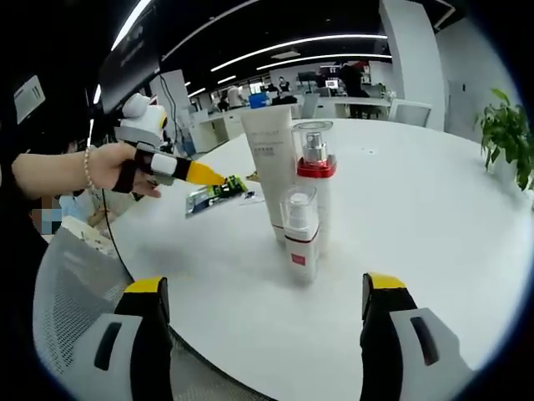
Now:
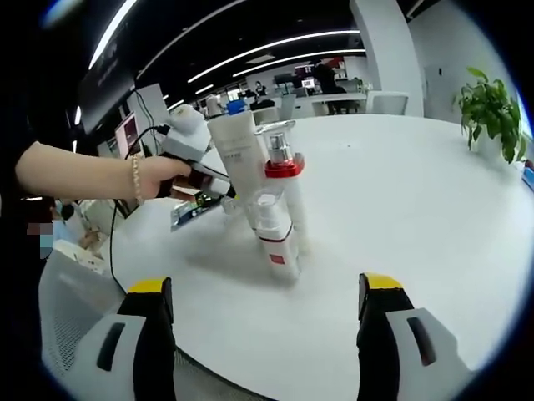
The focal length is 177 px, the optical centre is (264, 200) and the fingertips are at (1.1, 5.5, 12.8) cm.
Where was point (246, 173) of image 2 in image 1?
[277, 168]
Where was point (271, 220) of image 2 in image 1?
[300, 219]
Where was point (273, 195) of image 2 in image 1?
[306, 195]
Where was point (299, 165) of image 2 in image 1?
[332, 168]
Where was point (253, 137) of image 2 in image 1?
[288, 133]
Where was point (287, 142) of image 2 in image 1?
[323, 142]
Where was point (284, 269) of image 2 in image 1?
[302, 270]
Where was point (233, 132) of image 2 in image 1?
[267, 125]
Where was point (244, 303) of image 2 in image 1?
[256, 300]
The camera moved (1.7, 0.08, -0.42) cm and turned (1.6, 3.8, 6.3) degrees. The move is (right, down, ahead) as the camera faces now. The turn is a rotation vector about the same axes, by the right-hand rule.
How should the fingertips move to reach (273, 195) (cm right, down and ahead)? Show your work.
In image 1: (306, 195)
Lens distortion: small
Without the rotation = (306, 195) rotated by (-1.6, -3.8, -6.3) degrees = (293, 196)
Disparity in x = 293 - 273 = 20 px
Pixels from centre = 293 - 264 = 29 px
Depth = (focal length * move right - pixels from centre * move ahead) / disparity = (177 * 1.7 - 29 * (-0.42)) / 20 = (300.9 - (-12.18)) / 20 = 313.08 / 20 = 15.7 cm
Right of the camera = (x - centre x) * depth / focal length = (273 - 264) * 15.7 / 177 = 0.8 cm
Down from the camera = (y - centre y) * depth / focal length = (195 - 200) * 15.7 / 177 = -0.4 cm
Offset = (right, down, depth) - fingertips = (0.8, -0.4, 15.7) - (1.1, 5.5, 12.8) = (-0.3, -5.9, 2.9) cm
Between the fingers? no
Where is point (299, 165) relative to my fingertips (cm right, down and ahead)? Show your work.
In image 1: (332, 168)
Lens distortion: too large to triangulate
Depth by eye ~ 16.8 cm
Right of the camera = (x - centre x) * depth / focal length = (299 - 264) * 16.8 / 177 = 3.3 cm
Down from the camera = (y - centre y) * depth / focal length = (165 - 200) * 16.8 / 177 = -3.3 cm
Offset = (right, down, depth) - fingertips = (3.3, -3.3, 16.8) - (1.1, 5.5, 12.8) = (2.2, -8.8, 4.0) cm
Between the fingers? no
